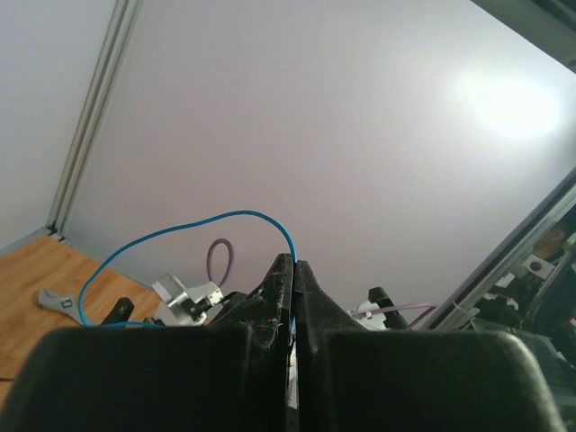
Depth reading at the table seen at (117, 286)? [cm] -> 86.8
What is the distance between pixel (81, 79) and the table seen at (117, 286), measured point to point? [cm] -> 48.4
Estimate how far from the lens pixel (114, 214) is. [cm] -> 93.0
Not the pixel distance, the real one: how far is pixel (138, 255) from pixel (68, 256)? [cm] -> 16.6
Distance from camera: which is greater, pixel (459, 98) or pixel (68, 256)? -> pixel (68, 256)
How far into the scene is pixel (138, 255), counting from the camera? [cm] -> 97.0
